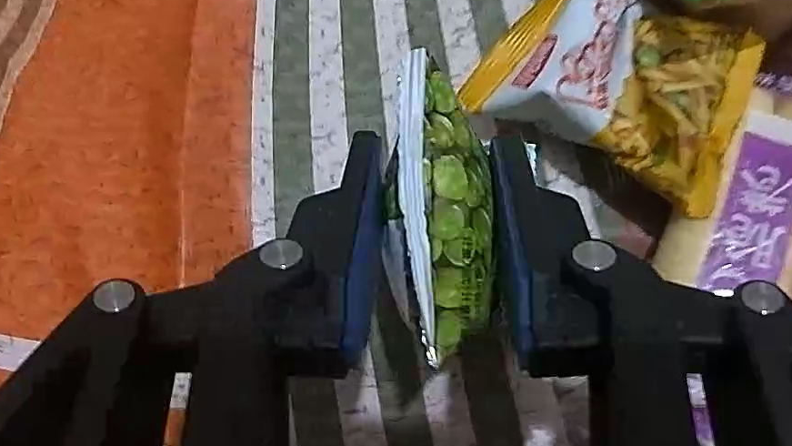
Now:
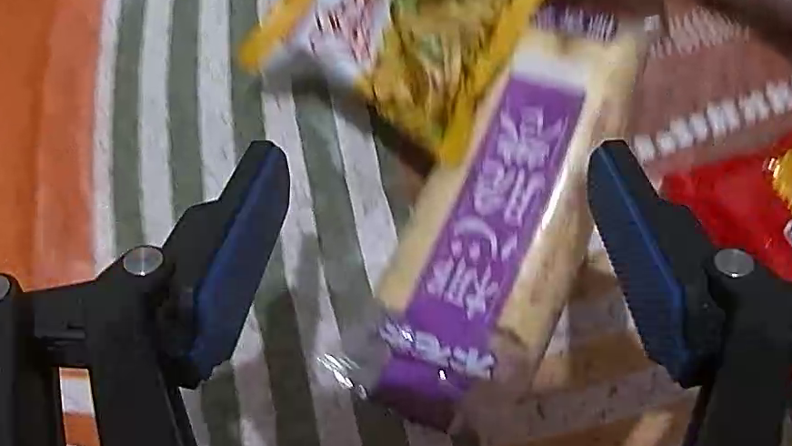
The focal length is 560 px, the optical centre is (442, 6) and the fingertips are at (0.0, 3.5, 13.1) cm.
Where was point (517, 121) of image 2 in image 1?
[756, 175]
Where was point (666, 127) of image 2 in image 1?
out of view
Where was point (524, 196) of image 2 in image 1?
[769, 244]
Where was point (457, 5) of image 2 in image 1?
[696, 62]
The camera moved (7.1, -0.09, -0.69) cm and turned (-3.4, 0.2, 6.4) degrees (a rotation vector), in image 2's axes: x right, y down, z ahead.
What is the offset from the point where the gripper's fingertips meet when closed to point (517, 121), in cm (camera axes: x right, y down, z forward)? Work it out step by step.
Match in image 1: (756, 175)
Lens distortion: too large to triangulate
Depth ≈ 14.1 cm
Right of the camera = (x - centre x) × depth / focal length = (517 - 442) × 14.1 / 560 = 1.9 cm
Down from the camera = (y - centre y) × depth / focal length = (121 - 6) × 14.1 / 560 = 2.9 cm
Offset = (right, down, depth) - fingertips = (1.9, 2.9, 14.1) - (0.0, 3.5, 13.1) = (1.9, -0.6, 1.0) cm
Between the fingers? maybe
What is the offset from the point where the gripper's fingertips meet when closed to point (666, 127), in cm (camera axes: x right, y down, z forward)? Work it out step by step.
Match in image 1: out of view, so can't triangulate
Depth ≈ 15.7 cm
Right of the camera ≈ 6.7 cm
Down from the camera ≈ 3.7 cm
Offset = (right, down, depth) - fingertips = (6.7, 3.7, 15.7) - (0.0, 3.5, 13.1) = (6.7, 0.2, 2.6) cm
Between the fingers? no
